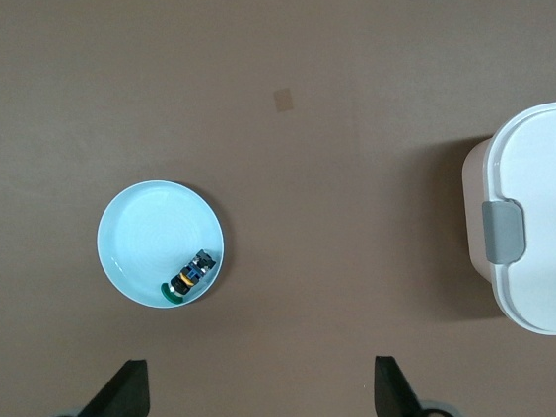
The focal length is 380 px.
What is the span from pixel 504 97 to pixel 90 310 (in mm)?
668

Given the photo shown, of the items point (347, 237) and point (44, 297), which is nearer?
point (347, 237)

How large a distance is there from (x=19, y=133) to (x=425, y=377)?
0.69 m

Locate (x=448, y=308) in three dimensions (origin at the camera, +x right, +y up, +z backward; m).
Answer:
(0.244, -0.143, -0.535)

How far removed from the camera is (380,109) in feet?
1.71

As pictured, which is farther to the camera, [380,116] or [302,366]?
[302,366]

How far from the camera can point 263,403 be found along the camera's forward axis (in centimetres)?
57.2

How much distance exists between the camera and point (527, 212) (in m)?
0.37

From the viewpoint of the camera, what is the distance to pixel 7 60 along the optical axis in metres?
0.56

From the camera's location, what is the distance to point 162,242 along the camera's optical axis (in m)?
0.56

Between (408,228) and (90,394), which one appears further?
(90,394)

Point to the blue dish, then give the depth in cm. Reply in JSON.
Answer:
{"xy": [160, 243], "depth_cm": 56.1}

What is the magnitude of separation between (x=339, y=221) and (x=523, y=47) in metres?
0.33

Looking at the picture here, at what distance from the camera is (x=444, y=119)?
514 mm

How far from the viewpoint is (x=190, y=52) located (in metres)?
0.54

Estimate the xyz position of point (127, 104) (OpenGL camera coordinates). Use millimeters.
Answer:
(-213, 147, -550)

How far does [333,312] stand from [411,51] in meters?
0.38

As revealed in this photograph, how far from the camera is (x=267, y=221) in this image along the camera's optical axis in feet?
1.79
